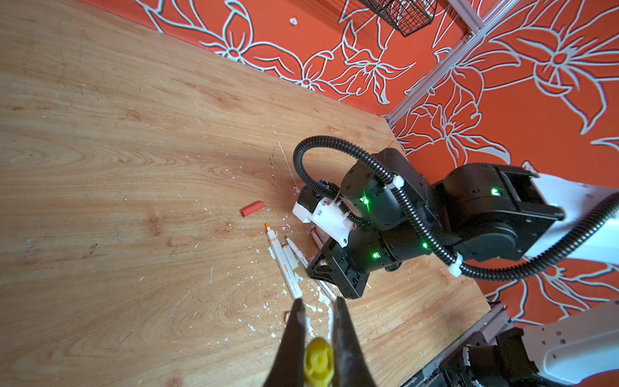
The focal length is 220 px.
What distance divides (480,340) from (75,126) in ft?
2.790

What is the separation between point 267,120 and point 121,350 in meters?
0.431

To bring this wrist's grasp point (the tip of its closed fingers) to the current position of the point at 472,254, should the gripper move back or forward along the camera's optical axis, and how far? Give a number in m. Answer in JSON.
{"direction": "forward", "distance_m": 0.109}

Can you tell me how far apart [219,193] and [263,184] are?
0.082 meters

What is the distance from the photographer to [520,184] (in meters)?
0.209

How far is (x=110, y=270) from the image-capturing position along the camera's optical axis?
24.1cm

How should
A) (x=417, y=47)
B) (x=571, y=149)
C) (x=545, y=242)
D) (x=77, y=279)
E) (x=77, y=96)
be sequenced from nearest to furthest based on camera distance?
(x=545, y=242)
(x=77, y=279)
(x=77, y=96)
(x=571, y=149)
(x=417, y=47)

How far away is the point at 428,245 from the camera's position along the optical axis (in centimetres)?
21.2

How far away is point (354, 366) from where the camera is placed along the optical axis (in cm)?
6.0

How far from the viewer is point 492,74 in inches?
27.71

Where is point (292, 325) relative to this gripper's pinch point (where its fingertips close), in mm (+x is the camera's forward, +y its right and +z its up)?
(-18, -7, 5)

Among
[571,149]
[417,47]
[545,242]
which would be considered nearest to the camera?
[545,242]

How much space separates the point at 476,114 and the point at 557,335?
2.052ft

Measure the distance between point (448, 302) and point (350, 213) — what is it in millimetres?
427

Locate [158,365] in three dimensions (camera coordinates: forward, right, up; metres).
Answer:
(0.224, -0.162, -0.174)

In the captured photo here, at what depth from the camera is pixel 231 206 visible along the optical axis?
0.357 m

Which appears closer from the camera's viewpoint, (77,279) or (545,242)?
(545,242)

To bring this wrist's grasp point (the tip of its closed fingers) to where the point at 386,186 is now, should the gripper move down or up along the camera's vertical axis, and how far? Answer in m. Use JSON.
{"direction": "up", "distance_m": 0.051}

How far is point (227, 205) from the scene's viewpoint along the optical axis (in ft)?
1.159

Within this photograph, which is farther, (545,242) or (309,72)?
(309,72)

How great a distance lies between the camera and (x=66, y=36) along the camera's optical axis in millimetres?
352

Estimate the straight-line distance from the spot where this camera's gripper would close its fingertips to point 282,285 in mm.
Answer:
262

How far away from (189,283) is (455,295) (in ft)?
1.993

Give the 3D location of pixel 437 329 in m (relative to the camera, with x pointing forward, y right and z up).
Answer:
(0.461, 0.260, -0.284)

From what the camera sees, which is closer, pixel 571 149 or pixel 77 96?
pixel 77 96

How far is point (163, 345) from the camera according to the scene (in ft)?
0.767

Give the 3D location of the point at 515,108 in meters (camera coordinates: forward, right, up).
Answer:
(0.654, 0.606, 0.218)
